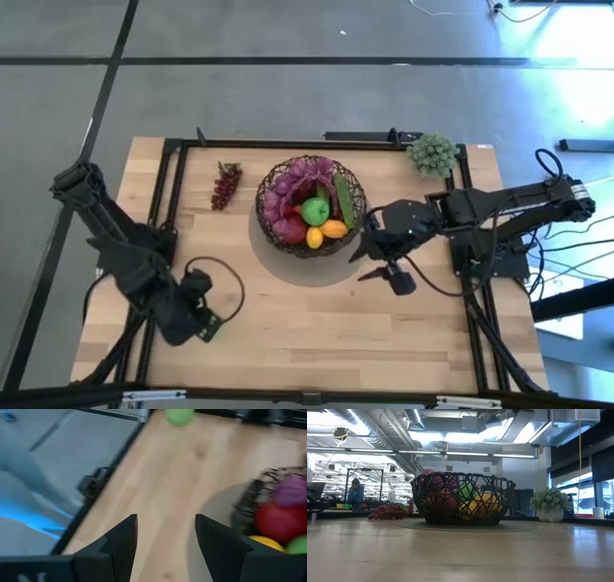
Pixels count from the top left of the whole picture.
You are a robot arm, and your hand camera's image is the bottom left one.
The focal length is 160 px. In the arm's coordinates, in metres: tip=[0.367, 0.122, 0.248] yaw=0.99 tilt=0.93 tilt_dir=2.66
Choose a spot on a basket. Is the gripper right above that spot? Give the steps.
Basket: pixel (281, 507)
Spot straight below the gripper: (172, 568)
Offset right in the image ≈ 0.200 m
Offset up in the image ≈ 0.087 m
Image right, in the arm's axes = (cos(yaw), sin(yaw)) = (cos(0.99), sin(0.99)) = (0.549, 0.836)
Image up, in the arm's axes = (-sin(yaw), cos(yaw)) = (-0.836, 0.549)
Move = offset right * image right + offset up * image up = 0.200 * (0.549, 0.836) + 0.087 * (-0.836, 0.549) = (0.037, 0.215) m
New position = tip + move = (0.367, 0.122) + (0.037, 0.215) = (0.404, 0.337) m
Distance to move = sqrt(0.037^2 + 0.215^2) = 0.218 m
Lined up (within 0.02 m)? 0.218 >= 0.02, so no
